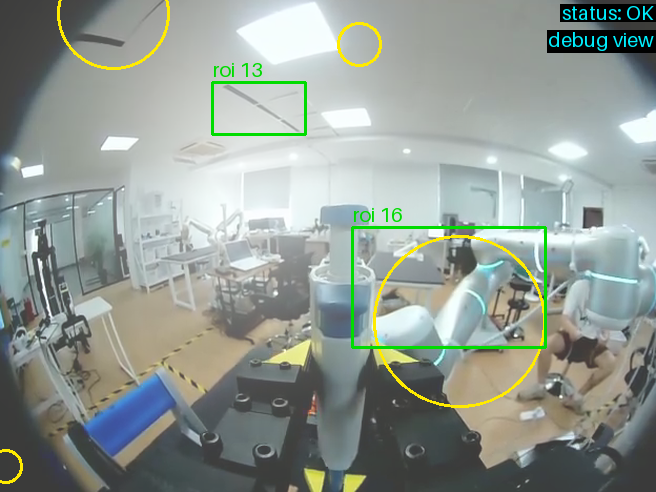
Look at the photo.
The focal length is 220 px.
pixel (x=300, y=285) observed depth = 2.1 m
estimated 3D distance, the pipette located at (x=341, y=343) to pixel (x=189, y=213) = 5.7 m
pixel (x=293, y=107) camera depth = 2.4 m
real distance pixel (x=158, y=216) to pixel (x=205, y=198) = 1.6 m
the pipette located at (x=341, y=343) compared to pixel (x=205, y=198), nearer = The pipette located at (x=341, y=343)
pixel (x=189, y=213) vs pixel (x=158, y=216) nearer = Pixel (x=158, y=216)
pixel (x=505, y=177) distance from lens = 4.1 m
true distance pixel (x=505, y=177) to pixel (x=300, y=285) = 5.5 m
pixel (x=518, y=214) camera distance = 4.1 m
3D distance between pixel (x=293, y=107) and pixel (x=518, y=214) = 5.6 m
